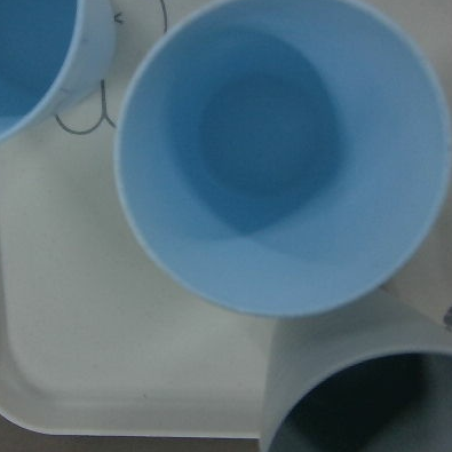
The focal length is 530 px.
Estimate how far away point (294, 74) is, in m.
0.188
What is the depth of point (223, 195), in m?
0.198
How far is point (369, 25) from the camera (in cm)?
12.0
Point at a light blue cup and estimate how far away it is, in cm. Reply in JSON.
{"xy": [284, 148], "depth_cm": 20.0}
